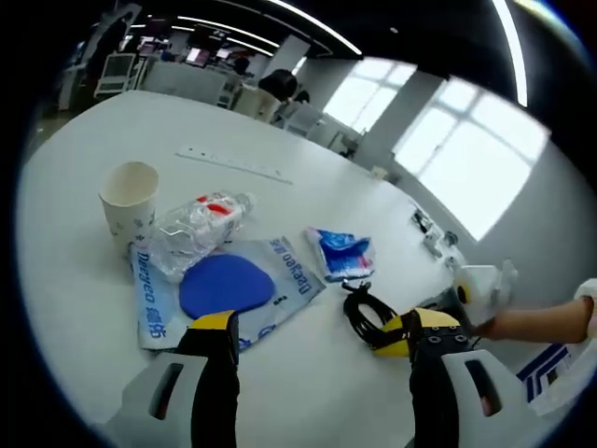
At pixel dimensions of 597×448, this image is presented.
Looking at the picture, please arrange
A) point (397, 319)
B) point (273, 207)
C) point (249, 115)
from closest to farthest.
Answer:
point (397, 319) < point (273, 207) < point (249, 115)

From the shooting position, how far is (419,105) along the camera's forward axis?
2224 mm

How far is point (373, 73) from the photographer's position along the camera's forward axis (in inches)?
116.37

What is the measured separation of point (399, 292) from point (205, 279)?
36.8cm

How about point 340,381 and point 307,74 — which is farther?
point 307,74

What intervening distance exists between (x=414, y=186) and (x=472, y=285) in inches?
98.18

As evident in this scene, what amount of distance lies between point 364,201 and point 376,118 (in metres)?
2.953

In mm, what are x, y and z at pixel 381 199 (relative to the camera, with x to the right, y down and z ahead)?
(298, -140, 894)

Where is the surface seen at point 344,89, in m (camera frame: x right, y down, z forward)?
(0.595, -3.082, 3.554)

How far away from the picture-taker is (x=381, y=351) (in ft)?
0.714

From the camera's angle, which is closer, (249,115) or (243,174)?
(243,174)

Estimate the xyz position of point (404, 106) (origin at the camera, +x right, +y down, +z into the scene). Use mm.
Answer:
(1341, -1888, 2430)

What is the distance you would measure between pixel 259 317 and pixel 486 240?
2.313 m

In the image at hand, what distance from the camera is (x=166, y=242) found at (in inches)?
5.56

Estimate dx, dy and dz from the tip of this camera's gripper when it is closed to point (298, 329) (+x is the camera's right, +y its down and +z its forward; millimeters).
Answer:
(-19, 66, 83)

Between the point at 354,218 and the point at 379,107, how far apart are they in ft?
10.742

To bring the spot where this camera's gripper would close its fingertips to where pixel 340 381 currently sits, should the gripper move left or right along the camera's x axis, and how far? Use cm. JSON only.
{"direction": "right", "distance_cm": 2.9}

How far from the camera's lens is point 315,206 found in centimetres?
46.2

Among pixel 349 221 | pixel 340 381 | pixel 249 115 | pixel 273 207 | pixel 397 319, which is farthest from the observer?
pixel 249 115

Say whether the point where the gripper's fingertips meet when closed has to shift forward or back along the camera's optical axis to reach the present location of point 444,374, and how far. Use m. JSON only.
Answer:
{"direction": "back", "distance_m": 0.081}

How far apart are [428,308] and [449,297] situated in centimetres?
3.3

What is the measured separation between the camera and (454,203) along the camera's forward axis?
74.52 inches

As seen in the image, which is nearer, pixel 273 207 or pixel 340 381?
pixel 340 381

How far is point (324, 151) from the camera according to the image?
1.020 metres

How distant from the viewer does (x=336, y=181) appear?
70.5 cm

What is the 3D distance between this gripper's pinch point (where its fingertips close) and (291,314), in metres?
0.099

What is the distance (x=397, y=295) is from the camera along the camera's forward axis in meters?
0.372
